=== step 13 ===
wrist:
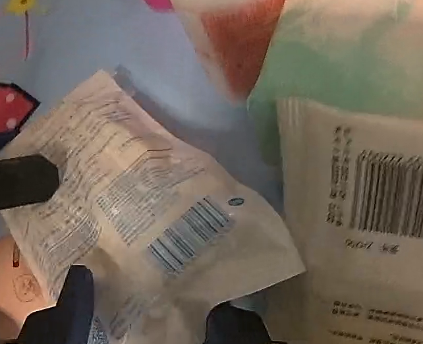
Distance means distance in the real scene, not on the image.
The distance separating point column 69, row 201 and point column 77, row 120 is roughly 45 mm.
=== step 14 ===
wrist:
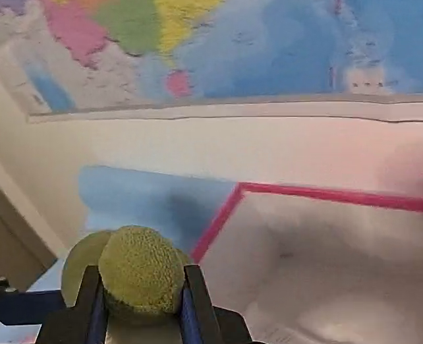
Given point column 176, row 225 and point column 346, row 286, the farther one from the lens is point column 176, row 225.
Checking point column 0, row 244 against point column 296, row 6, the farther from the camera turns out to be point column 0, row 244.
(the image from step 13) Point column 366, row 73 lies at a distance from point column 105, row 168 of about 107 mm.
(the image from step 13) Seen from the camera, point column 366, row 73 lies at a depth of 109 mm.
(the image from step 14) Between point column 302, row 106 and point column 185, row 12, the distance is 112 mm.
